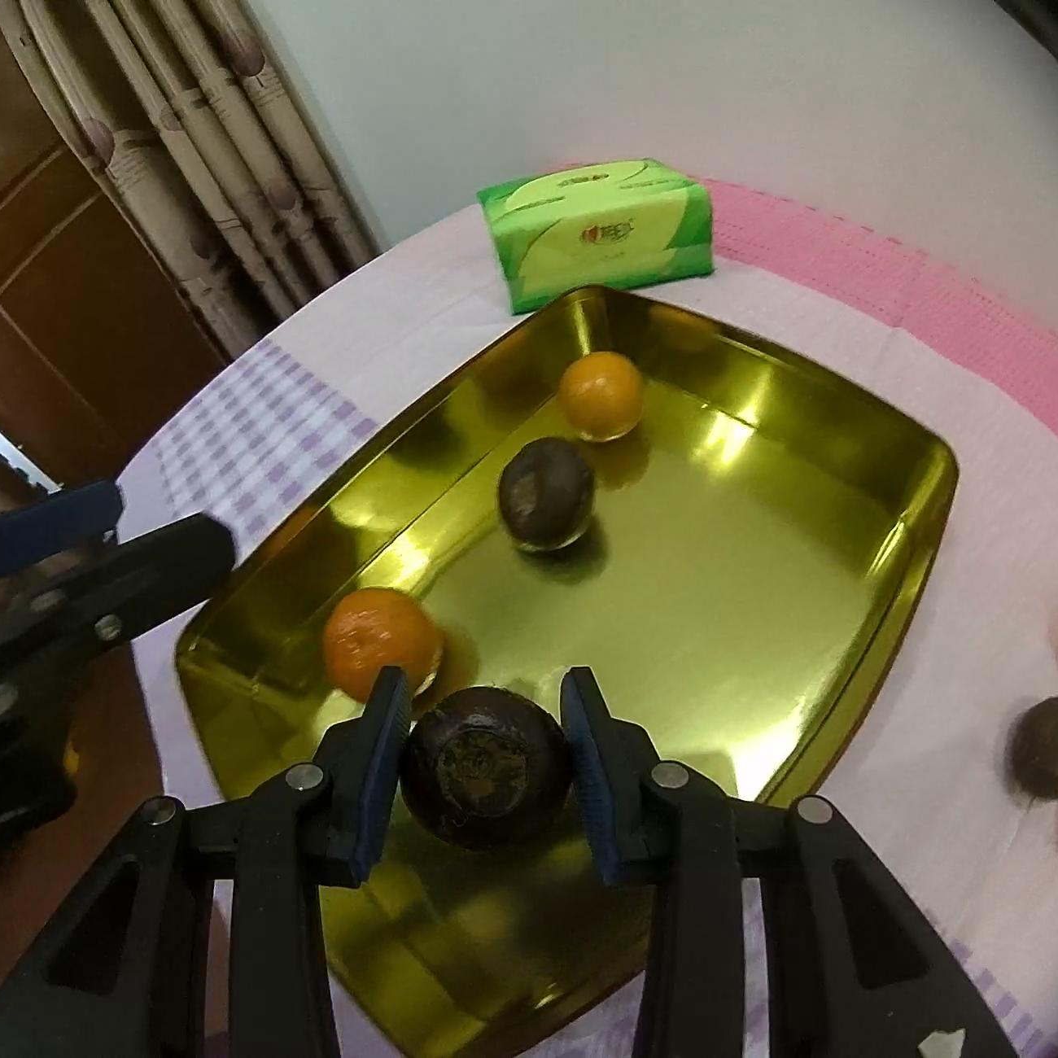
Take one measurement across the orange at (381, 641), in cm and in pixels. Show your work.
Real size ≈ 4.0 cm
Edge pixels: (323, 652), (440, 631)
Size in pixels = sqrt((440 - 323)^2 + (652 - 631)^2) = 119 px
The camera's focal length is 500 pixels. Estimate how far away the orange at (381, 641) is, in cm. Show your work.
Distance from the camera = focal length * real size / size in pixels = 500 * 4.0 / 119 = 16.8 cm
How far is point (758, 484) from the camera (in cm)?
17.5
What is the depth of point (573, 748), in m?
0.102
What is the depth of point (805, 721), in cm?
12.8
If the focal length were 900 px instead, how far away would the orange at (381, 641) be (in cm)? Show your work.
Distance from the camera = focal length * real size / size in pixels = 900 * 4.0 / 119 = 30.3 cm
